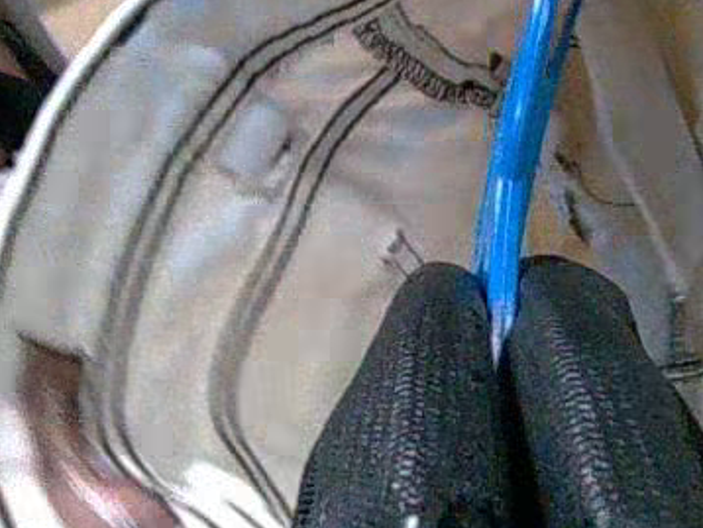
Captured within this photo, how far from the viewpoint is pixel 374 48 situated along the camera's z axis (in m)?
0.159

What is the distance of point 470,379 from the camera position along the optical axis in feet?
0.223

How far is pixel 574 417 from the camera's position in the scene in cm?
6.5

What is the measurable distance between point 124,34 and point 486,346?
0.115 meters

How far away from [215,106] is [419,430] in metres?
0.119

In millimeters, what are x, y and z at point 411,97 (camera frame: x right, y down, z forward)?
(13, -36, 167)

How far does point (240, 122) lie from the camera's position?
0.171 meters

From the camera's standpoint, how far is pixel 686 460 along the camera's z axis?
62 mm

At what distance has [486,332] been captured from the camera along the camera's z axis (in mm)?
76

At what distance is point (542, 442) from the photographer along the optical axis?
0.216 ft

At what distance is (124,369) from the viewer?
0.509 feet

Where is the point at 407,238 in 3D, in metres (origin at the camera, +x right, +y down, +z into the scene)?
(0.013, -0.006, 0.180)

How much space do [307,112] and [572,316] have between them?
11.1cm

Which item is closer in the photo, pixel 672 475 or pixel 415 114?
pixel 672 475

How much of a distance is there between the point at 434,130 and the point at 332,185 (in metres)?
0.027

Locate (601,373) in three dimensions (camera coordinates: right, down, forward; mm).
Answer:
(22, 10, 68)

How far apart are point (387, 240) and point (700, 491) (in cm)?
12.5

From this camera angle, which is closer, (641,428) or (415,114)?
(641,428)

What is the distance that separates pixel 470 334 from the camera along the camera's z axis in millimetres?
73
